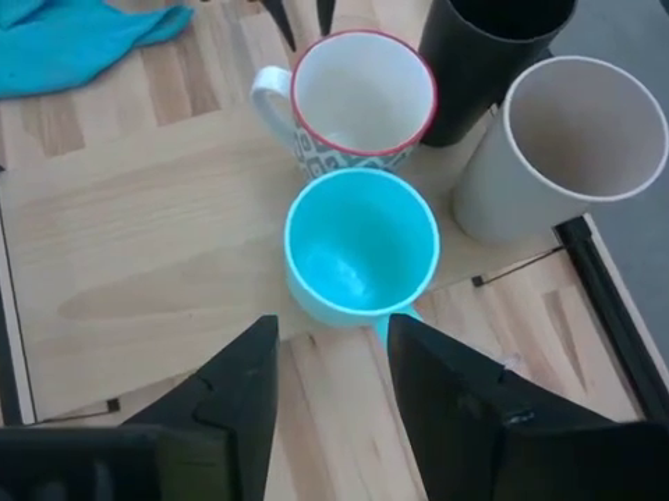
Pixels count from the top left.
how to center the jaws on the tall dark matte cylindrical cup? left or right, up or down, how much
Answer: Right 9.6 centimeters and up 8.0 centimeters
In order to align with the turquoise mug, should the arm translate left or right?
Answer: Right
